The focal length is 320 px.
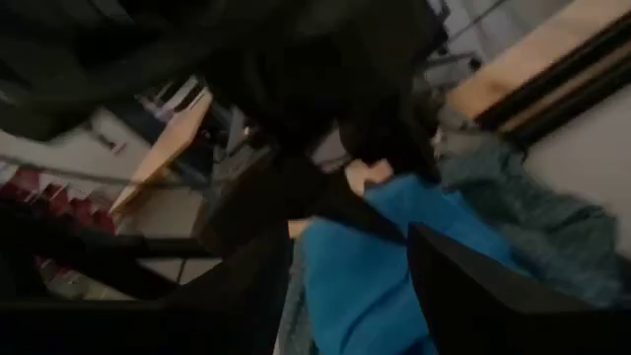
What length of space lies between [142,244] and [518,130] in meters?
0.442

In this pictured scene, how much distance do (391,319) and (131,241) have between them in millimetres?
304

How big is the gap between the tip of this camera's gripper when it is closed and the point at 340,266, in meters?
0.131

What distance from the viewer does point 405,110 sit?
199 mm

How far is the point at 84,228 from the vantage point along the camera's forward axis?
14.03 inches

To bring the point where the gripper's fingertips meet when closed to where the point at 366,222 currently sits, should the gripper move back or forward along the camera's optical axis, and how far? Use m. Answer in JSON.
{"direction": "forward", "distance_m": 0.075}

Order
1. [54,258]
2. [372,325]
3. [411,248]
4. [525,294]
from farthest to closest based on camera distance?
1. [54,258]
2. [372,325]
3. [411,248]
4. [525,294]

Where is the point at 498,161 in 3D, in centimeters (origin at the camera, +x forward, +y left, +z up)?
(26.9, -15.4, 1.5)

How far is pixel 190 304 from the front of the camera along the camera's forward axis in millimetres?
54

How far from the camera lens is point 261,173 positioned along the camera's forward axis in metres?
0.145

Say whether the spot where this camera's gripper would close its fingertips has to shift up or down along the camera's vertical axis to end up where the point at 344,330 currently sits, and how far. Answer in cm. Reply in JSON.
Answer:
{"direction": "down", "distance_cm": 8.0}

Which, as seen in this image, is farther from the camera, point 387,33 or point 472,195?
point 472,195

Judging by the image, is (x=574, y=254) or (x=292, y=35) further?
(x=574, y=254)

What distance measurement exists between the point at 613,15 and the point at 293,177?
42.6 centimetres

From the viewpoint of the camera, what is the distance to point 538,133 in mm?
343

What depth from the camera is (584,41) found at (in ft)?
1.165

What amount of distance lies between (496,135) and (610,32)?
157 millimetres

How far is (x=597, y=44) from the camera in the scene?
34.6 centimetres

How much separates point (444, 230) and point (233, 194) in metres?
0.143

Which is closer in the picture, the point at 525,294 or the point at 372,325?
the point at 525,294

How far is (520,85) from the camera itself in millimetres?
377

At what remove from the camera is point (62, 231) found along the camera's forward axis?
337 mm

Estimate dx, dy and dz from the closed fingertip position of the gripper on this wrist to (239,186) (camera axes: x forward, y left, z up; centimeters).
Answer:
(3.2, 4.5, 1.5)

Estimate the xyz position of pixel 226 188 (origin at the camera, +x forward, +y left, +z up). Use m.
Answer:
(0.141, 0.040, -0.004)

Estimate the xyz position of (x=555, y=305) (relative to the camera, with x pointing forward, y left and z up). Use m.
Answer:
(0.055, -0.041, -0.022)

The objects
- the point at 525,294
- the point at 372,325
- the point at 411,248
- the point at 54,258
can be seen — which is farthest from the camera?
the point at 54,258

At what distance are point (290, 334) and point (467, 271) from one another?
21.7 cm
